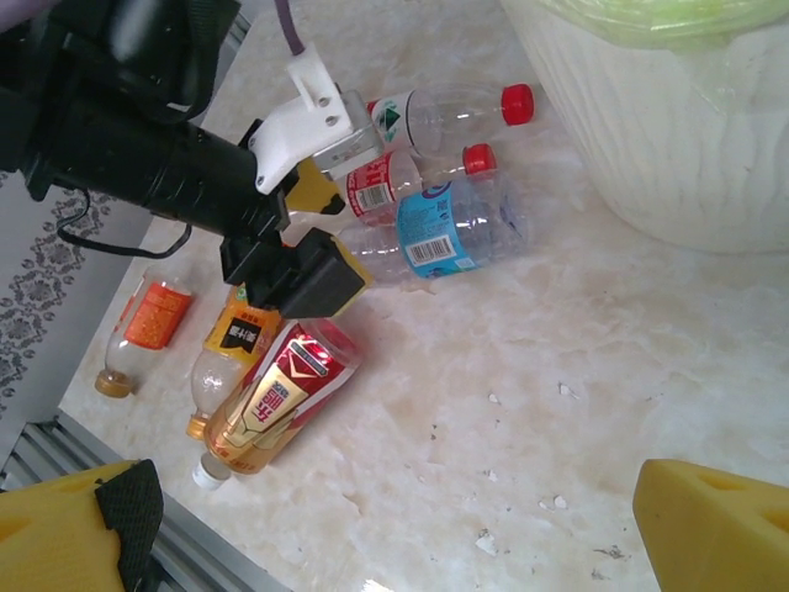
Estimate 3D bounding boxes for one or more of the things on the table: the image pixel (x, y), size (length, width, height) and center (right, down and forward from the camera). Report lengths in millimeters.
plastic bottle blue label: [430, 244], [53, 46, 74], [41, -39, 384] mm
plastic bottle red cap: [518, 106], [24, 23, 46], [109, -154, 412] mm

